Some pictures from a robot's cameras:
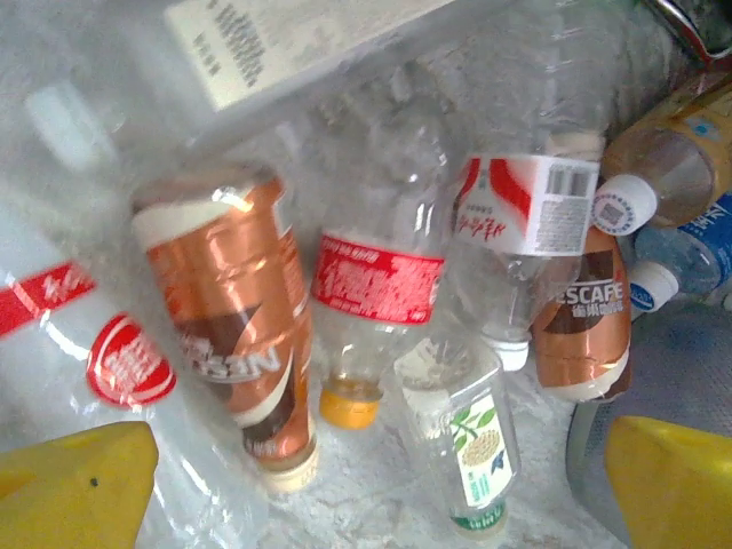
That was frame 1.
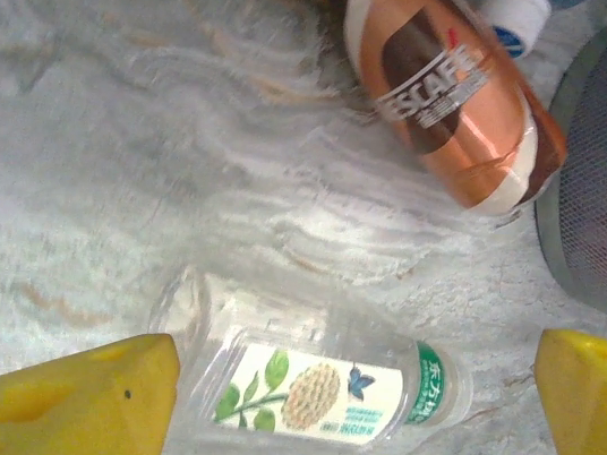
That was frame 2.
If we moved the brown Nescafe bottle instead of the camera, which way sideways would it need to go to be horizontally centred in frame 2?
Left
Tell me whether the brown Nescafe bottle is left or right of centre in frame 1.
Left
